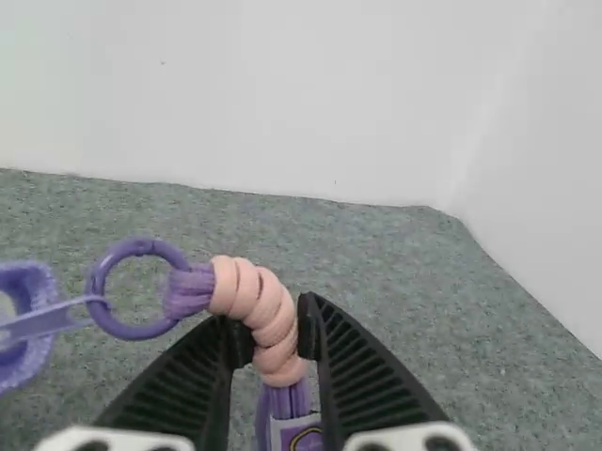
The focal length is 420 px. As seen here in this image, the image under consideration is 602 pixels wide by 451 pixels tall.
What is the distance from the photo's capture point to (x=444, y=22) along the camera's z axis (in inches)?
20.01

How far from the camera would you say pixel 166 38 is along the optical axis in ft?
1.348

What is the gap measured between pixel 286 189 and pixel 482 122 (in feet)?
0.967

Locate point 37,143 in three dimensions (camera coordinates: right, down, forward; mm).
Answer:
(-268, -82, 418)

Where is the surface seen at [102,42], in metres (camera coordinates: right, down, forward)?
(-0.191, -0.170, 0.394)

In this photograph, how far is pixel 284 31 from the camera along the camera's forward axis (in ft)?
1.468

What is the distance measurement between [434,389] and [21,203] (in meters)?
0.380

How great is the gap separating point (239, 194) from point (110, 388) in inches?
11.19

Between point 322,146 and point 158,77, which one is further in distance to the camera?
point 322,146

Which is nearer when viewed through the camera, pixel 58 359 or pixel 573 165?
pixel 58 359

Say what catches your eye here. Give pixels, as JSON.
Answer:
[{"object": "purple ring", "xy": [141, 247]}]

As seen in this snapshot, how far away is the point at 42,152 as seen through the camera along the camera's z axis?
425mm

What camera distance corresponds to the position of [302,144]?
0.533m

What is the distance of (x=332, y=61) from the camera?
0.485m

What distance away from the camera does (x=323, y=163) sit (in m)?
0.560

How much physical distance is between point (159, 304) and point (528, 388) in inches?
12.36

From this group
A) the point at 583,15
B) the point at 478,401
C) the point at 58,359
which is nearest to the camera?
the point at 58,359

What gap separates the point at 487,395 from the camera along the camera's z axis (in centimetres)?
34.4
